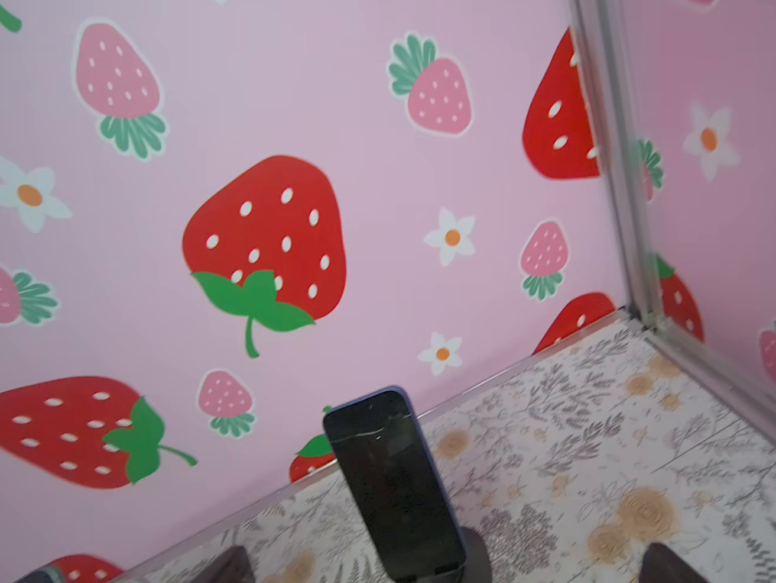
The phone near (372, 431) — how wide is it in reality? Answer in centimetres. 7 cm
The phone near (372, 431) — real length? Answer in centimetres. 15 cm
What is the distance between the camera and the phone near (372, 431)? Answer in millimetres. 301 mm
